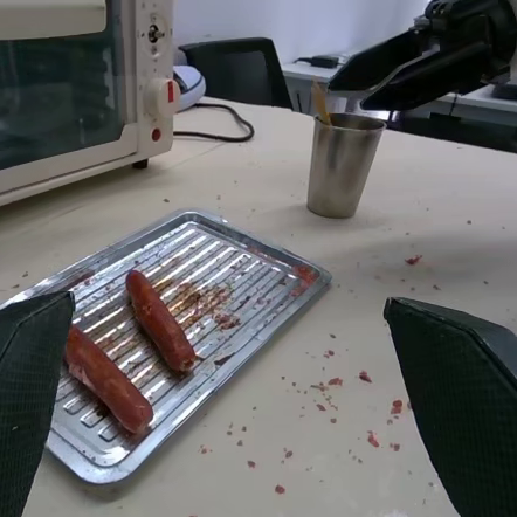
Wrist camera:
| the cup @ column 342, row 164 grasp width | 5.2 centimetres. |
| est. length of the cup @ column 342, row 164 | 9.9 centimetres. |
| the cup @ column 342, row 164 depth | 40.5 centimetres. |
